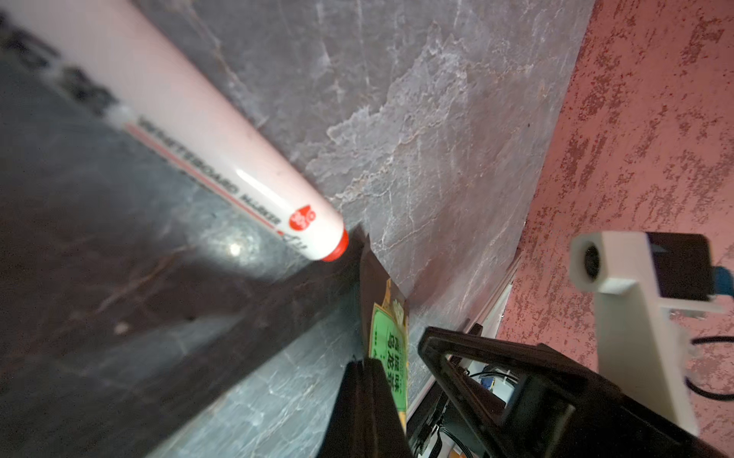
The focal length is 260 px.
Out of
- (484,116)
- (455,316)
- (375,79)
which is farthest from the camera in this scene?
(455,316)

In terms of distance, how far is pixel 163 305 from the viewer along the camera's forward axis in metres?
0.062

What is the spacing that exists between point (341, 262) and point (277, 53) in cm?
7.1

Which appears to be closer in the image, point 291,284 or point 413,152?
point 291,284

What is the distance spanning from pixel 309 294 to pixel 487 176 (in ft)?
0.589

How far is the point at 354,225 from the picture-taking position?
0.350 ft

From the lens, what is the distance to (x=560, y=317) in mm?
504

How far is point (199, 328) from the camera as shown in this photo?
7.1 centimetres

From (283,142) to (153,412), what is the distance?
0.076m

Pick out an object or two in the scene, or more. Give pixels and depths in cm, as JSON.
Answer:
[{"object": "green-labelled tea bag", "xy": [390, 348], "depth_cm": 12.0}, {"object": "marker pen", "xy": [222, 159], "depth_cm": 4.8}]

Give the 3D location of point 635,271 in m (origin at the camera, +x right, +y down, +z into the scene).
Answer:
(0.133, 0.021, 0.126)

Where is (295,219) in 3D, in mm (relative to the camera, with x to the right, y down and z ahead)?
(-17, -2, 63)

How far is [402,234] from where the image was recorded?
13.8 cm

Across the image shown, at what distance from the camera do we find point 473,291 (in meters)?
0.307

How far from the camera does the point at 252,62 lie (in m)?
0.060

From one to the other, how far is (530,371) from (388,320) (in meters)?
0.078

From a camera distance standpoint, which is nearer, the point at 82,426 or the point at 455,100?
the point at 82,426

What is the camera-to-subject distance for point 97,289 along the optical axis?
0.172 ft
